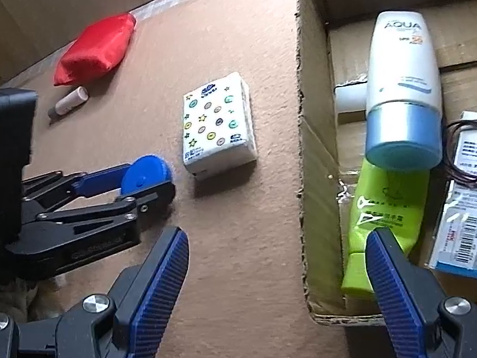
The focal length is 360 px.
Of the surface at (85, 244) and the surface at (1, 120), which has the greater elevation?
the surface at (1, 120)
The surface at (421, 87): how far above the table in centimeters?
4.4cm
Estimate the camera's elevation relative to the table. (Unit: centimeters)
21.5cm
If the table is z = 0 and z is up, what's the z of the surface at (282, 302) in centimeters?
0.0cm
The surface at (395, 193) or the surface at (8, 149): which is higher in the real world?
the surface at (8, 149)
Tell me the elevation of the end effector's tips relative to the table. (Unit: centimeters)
9.5cm
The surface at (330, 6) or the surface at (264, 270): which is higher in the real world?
the surface at (330, 6)
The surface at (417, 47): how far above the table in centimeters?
3.7cm
